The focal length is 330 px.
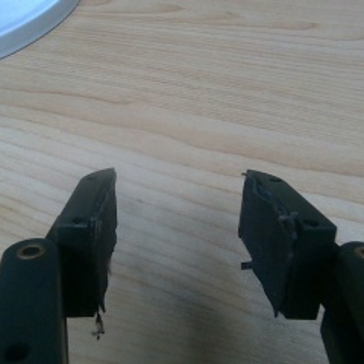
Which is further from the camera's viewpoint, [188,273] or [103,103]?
[103,103]

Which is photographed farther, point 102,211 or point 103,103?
point 103,103

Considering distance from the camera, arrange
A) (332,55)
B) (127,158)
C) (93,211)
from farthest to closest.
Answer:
(332,55), (127,158), (93,211)

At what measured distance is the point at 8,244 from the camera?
0.121 metres

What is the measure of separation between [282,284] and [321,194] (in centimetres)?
7.4

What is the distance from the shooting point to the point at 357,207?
13.8 cm

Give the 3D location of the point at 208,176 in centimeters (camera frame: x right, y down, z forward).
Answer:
(1.1, -0.2, 14.3)

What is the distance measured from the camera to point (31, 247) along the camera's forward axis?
0.067 meters

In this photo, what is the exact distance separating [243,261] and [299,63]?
0.402 ft

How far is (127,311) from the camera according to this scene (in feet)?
0.362

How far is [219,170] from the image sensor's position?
0.145m

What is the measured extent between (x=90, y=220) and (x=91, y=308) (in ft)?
0.069

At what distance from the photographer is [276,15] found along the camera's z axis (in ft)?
0.704

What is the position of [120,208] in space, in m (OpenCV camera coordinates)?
(-0.025, 0.011, 0.132)

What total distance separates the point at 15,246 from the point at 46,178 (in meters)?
0.078

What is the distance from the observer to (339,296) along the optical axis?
6.8cm

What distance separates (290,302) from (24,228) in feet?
0.325

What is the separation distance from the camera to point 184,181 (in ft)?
0.463

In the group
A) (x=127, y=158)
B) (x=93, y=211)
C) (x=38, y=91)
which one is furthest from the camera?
(x=38, y=91)

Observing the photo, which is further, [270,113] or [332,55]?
[332,55]

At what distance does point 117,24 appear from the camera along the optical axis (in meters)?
0.205

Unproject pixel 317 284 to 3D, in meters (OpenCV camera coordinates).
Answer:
(0.030, 0.023, 0.076)

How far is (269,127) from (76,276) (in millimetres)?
119
